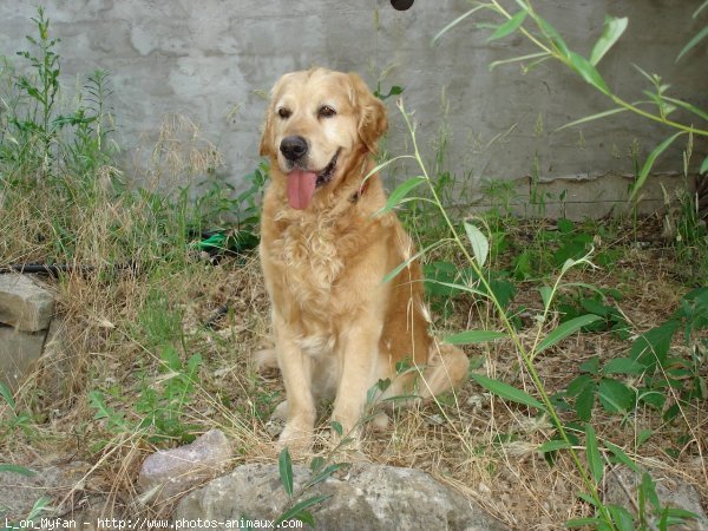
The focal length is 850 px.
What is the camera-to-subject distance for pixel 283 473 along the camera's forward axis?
87.1 inches

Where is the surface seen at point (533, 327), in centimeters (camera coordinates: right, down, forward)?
(81, 28, 382)

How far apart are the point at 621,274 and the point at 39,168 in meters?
3.15

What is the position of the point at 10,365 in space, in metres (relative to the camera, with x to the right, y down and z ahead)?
(-1.65, 0.48, 4.07)

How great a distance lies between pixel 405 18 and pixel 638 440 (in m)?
3.22

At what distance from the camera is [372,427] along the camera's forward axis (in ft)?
10.5

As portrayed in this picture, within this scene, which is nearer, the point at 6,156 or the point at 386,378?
the point at 386,378

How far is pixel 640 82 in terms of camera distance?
5.16 metres

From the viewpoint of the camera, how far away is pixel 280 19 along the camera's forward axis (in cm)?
504

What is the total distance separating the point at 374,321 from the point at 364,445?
439mm

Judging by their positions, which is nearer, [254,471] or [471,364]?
[254,471]

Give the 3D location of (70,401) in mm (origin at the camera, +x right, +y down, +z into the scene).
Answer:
(-1256, 603, 3748)

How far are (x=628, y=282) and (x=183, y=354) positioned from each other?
228 cm

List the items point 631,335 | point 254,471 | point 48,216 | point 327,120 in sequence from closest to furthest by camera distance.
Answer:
point 254,471
point 327,120
point 631,335
point 48,216

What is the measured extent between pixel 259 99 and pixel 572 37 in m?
1.92

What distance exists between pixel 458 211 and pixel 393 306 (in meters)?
1.97

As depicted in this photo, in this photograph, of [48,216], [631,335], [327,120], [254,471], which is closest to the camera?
[254,471]

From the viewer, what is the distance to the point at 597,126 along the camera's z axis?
16.9 ft

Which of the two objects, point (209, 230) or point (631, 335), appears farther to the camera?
point (209, 230)

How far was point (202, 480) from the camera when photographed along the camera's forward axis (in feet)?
8.70

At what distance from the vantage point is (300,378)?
309cm

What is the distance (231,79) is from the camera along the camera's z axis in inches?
201

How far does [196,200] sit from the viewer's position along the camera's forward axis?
15.7 feet
